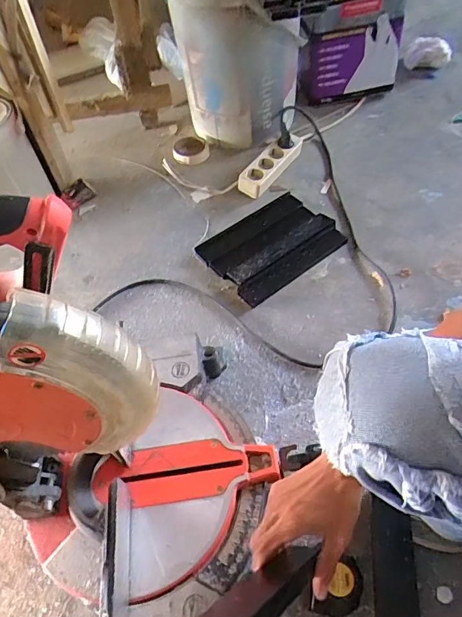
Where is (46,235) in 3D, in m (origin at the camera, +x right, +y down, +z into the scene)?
(-0.147, -0.058, 0.361)

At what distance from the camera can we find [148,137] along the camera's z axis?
1.217 metres

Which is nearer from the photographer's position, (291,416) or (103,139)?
(291,416)

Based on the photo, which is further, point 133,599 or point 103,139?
point 103,139

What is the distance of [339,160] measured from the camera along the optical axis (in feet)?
3.396

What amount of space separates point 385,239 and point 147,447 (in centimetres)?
58.9

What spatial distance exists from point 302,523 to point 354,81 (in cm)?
103.4

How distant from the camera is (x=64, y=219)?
363 millimetres

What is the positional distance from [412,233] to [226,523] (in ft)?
2.069

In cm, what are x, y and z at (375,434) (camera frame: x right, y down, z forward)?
(8.8, 7.7, 27.8)

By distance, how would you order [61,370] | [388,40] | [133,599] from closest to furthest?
[61,370]
[133,599]
[388,40]

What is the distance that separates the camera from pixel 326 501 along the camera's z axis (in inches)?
17.96

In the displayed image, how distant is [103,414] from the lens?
15.37 inches

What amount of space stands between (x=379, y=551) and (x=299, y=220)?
0.601m

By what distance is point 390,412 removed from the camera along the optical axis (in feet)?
0.907

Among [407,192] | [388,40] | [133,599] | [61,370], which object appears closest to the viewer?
[61,370]

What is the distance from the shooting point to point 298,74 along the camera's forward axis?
106.5 centimetres

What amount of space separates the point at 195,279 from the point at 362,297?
311 millimetres

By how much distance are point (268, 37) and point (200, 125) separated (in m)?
0.300

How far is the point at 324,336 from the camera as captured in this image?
2.515 ft

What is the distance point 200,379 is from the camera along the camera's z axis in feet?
2.210

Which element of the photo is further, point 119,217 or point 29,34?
point 119,217

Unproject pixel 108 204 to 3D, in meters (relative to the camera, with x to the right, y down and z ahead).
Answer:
(-0.282, -0.239, 1.044)
